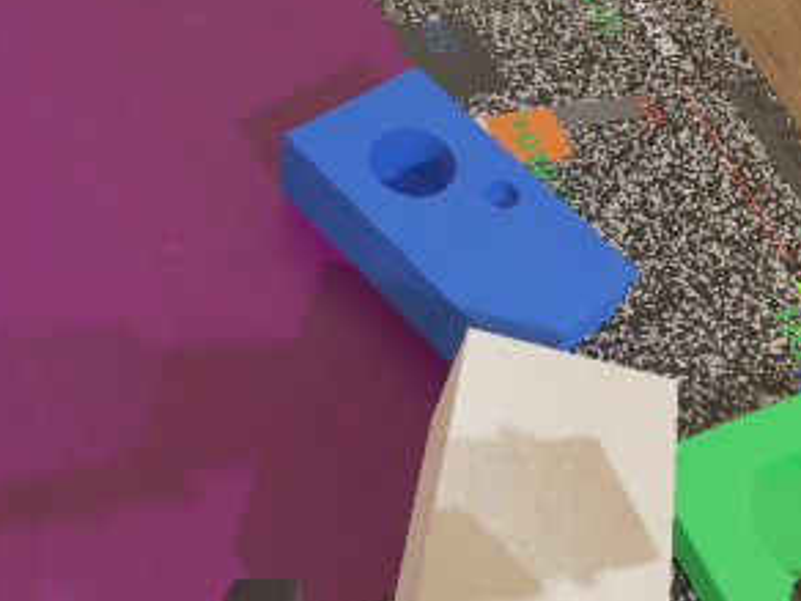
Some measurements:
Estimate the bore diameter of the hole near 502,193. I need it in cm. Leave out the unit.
1.0
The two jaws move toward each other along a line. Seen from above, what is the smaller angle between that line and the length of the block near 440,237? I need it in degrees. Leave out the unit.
46
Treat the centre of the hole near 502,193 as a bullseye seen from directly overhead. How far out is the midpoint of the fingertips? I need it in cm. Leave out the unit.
12.9
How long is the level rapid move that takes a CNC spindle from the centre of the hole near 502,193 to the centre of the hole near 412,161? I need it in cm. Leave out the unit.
2.7
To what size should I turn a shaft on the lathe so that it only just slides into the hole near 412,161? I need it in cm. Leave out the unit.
2.5
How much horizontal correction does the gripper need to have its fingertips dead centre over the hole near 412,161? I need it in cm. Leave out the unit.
13.7
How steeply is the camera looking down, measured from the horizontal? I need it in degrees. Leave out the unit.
56
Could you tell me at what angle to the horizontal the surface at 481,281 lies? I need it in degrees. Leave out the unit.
0
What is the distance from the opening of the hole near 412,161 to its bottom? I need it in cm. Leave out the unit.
1.8
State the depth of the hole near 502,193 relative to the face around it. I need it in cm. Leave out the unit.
0.4
